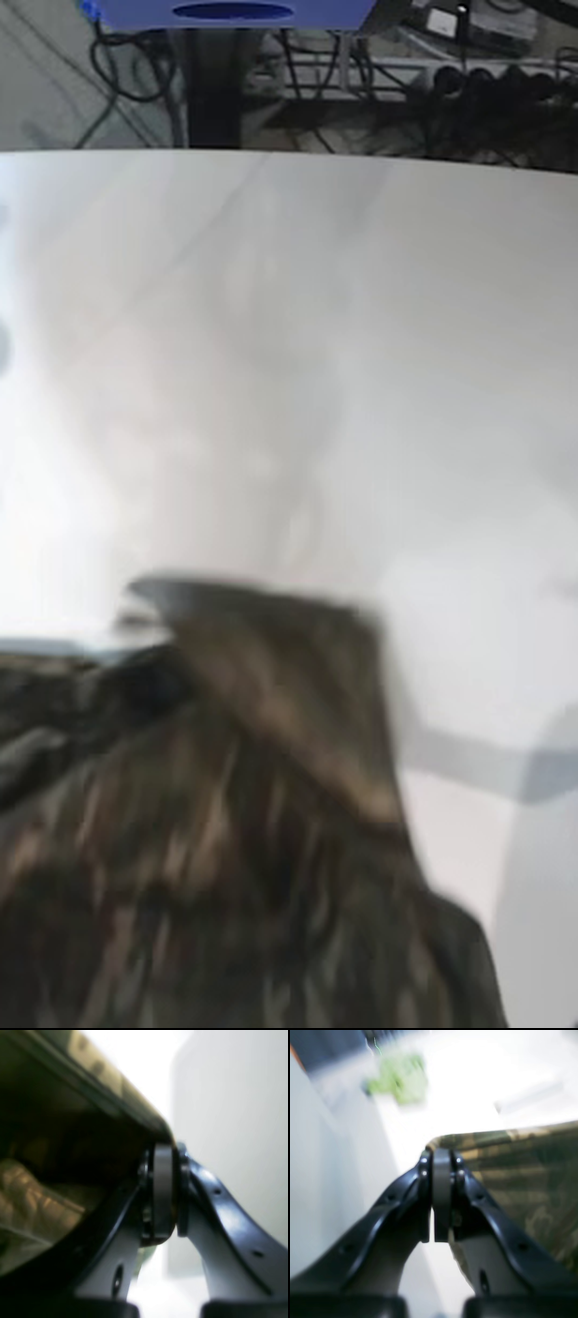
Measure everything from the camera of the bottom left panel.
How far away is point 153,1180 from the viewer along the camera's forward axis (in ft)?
0.30

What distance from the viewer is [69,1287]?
49 mm

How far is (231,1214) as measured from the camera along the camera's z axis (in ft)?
0.22

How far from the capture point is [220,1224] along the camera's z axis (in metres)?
0.06

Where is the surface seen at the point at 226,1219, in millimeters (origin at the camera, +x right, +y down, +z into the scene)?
(25, 14, 64)

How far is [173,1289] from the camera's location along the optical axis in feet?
1.61

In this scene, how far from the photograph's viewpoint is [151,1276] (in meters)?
0.47

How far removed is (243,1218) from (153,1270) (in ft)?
1.51

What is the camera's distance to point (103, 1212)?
75 millimetres

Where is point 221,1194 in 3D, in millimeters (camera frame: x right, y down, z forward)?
(28, 7, 76)

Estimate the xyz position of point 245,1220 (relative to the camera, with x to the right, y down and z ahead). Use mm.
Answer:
(31, 14, 64)

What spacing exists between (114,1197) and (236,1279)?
48 mm

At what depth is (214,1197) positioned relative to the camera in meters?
0.07

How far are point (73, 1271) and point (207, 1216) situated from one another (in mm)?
42

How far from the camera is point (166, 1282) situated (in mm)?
486
